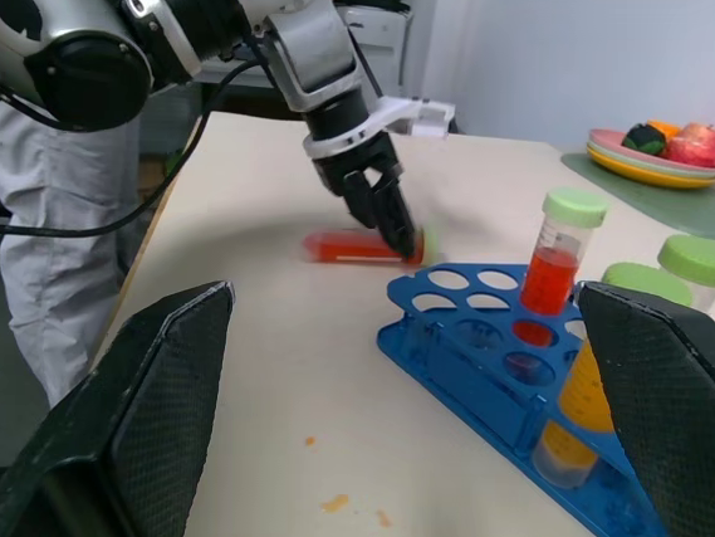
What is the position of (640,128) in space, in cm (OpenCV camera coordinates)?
(42.2, -20.9, 73.3)

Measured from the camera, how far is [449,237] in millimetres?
482

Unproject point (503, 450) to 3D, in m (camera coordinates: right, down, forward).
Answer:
(0.077, 0.095, 0.259)

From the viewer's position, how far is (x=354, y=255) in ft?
1.33

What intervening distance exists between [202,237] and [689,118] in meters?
0.78

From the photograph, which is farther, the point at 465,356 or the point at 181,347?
the point at 465,356

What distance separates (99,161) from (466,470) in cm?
78.0

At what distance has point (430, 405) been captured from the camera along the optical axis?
0.941ft

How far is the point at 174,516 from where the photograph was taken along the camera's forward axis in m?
0.07

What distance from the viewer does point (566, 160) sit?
786 millimetres

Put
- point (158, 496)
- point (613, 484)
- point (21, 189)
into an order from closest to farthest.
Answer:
point (158, 496)
point (613, 484)
point (21, 189)

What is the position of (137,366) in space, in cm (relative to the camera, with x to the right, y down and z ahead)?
(-2.8, 1.3, 6.4)

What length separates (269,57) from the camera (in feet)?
1.09

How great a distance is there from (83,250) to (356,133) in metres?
0.68

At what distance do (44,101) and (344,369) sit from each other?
0.23 m

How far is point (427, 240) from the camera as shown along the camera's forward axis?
1.424 ft

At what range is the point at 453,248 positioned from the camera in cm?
46.0

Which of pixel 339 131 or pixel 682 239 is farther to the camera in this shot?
pixel 339 131

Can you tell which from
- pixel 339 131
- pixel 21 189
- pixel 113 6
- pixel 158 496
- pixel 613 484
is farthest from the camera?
pixel 21 189

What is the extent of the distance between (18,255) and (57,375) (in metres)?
0.23

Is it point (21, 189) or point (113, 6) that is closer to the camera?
point (113, 6)

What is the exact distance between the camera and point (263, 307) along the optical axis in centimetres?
34.8

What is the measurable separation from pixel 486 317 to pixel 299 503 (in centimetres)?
14.4
